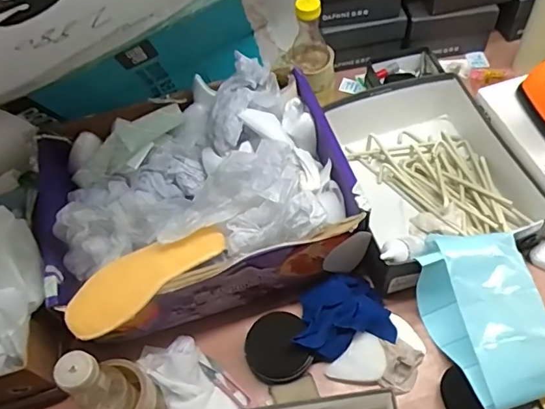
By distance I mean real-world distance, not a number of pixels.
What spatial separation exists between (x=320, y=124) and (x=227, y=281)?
0.867 ft

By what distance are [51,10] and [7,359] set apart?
0.385 metres

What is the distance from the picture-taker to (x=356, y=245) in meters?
0.671

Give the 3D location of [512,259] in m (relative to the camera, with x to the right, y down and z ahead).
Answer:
(0.304, 0.070, 0.626)

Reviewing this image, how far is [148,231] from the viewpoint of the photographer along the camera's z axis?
66.1 centimetres

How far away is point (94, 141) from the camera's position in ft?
2.519

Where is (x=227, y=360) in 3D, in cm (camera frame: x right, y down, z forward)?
(-6.2, 21.6, 68.9)

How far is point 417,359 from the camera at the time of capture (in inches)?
25.56

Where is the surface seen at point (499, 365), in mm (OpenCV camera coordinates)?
(272, 192, 582)

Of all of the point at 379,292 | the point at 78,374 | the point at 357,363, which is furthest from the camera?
the point at 379,292

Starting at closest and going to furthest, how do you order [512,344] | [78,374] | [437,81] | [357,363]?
1. [78,374]
2. [512,344]
3. [357,363]
4. [437,81]

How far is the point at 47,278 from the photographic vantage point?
607 mm

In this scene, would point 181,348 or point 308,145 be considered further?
point 308,145

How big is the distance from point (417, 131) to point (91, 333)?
2.048ft

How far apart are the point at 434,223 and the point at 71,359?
1.728ft

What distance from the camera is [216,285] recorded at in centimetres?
64.4

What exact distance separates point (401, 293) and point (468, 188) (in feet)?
0.672

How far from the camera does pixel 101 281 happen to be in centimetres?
60.9

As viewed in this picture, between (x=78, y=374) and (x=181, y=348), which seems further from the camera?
(x=181, y=348)

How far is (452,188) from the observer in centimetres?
78.4

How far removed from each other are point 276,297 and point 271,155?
0.694ft

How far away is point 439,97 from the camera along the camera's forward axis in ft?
2.841

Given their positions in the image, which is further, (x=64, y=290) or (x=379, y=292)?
(x=379, y=292)
